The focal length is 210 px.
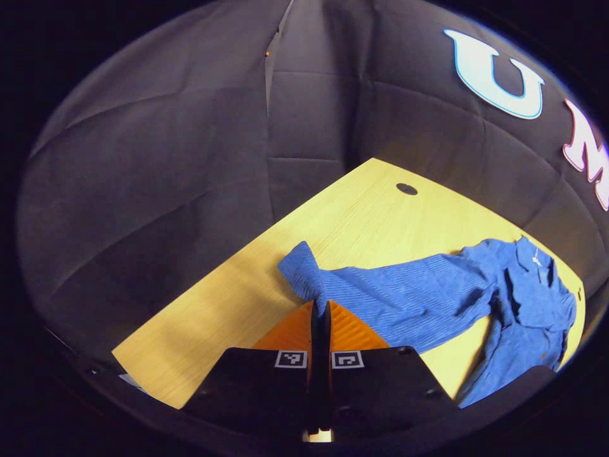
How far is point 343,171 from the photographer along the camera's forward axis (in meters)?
0.681

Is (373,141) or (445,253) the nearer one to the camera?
(445,253)

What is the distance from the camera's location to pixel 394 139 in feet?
1.636

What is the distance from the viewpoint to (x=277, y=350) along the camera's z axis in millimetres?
75

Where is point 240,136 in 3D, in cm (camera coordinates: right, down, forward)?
(-18.8, -29.8, 51.0)

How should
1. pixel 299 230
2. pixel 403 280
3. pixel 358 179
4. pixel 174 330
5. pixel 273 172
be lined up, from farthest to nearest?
pixel 273 172 > pixel 358 179 > pixel 299 230 > pixel 403 280 > pixel 174 330

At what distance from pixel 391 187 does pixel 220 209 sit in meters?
0.482

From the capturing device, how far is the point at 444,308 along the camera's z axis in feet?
0.607

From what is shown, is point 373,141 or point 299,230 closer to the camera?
point 299,230

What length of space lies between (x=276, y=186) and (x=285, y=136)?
8.13 inches

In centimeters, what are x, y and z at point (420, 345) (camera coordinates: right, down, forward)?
(11.5, 13.6, 14.9)

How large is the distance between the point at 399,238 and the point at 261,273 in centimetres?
21.7

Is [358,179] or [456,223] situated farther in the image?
[358,179]

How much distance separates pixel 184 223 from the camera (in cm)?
50.2

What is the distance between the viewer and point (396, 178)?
0.482 metres

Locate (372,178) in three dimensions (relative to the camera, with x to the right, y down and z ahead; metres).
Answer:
(0.163, -0.140, 0.462)

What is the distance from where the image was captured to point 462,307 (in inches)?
7.15

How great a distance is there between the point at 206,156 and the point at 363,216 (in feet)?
1.426

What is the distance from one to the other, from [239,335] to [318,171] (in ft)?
2.029

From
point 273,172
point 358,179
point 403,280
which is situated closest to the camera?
point 403,280

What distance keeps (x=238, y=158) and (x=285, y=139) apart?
0.515ft

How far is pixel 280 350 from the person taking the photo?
0.245 ft

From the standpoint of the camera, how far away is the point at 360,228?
0.310 m
